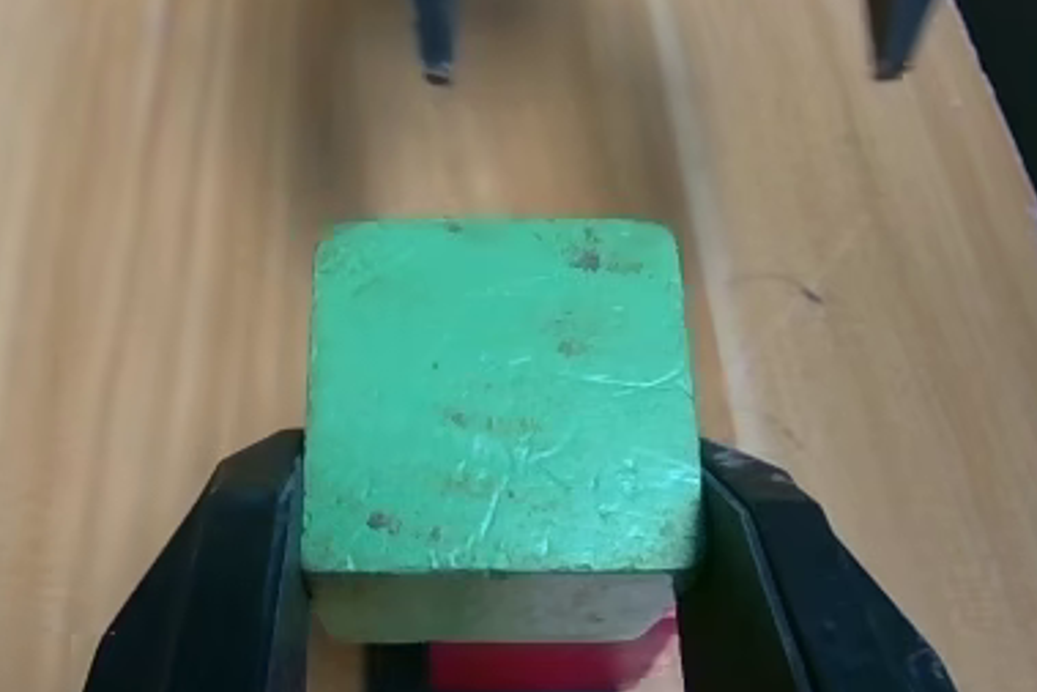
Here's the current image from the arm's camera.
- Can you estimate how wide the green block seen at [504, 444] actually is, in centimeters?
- 3.9 centimeters.
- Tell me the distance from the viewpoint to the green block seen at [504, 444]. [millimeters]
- 108 millimeters.
